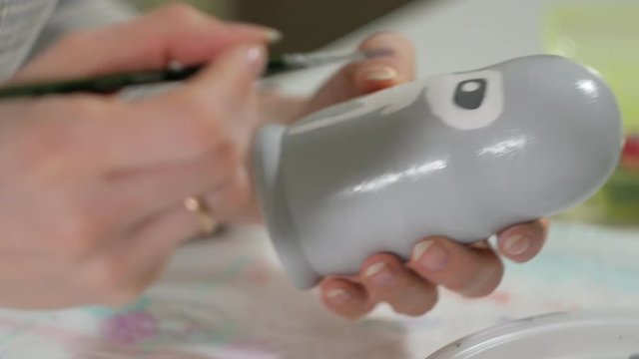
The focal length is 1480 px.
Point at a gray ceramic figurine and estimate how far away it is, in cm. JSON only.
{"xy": [434, 163], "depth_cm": 43.3}
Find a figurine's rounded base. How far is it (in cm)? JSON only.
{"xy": [280, 208], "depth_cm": 46.9}
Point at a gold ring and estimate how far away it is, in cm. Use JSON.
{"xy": [202, 214], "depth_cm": 46.4}
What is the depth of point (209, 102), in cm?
42.6
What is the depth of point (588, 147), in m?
0.421
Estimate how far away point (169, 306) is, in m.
0.524
